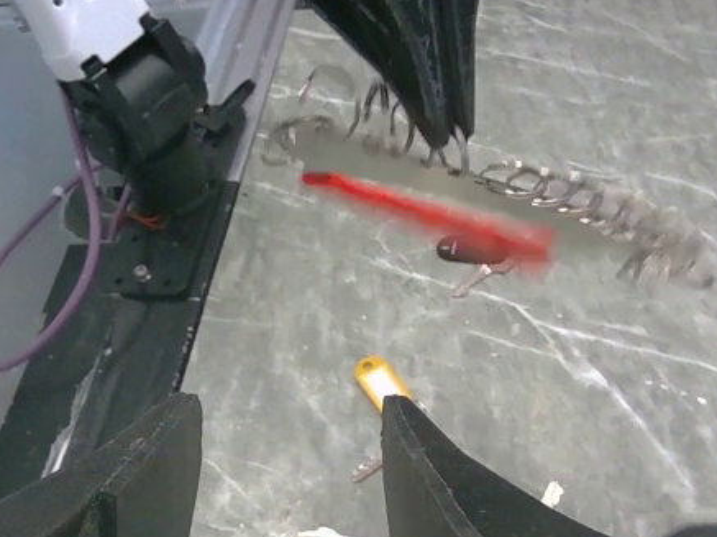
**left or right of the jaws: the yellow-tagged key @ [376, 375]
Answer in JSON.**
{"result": "right"}

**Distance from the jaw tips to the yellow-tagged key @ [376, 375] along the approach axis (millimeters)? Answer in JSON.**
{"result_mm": 186}

